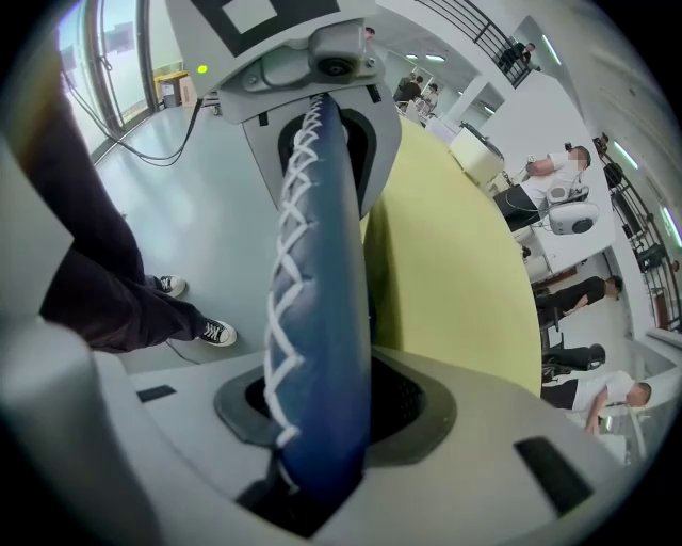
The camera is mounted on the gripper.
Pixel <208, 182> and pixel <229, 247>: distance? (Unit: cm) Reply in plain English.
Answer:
Estimated: 66.3cm.
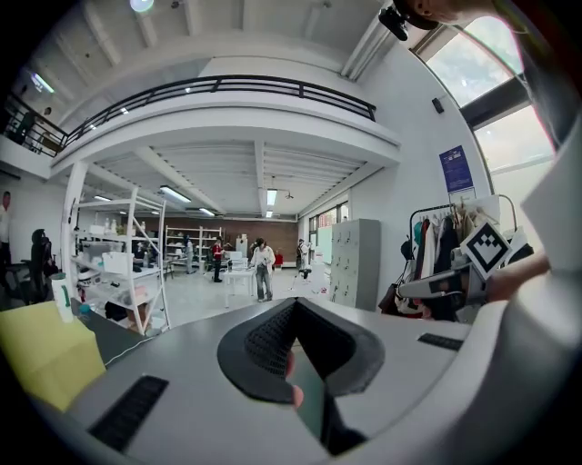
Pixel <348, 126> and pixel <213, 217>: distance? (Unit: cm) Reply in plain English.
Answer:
Estimated: 525.0cm.
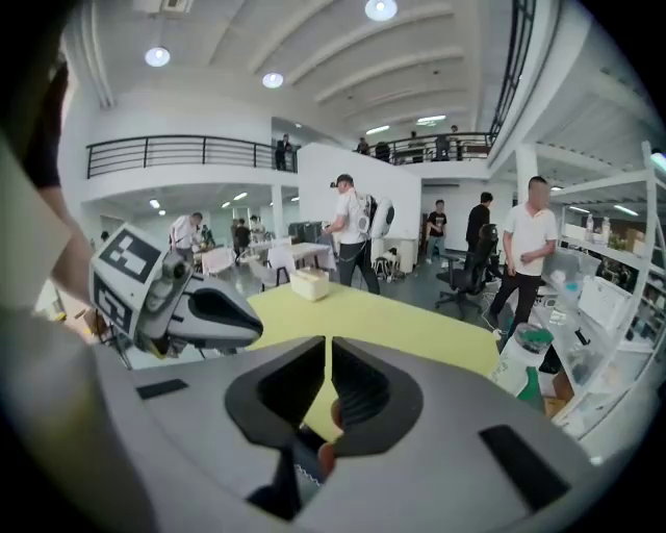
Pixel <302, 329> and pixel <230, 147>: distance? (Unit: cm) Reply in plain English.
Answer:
Estimated: 528.4cm.
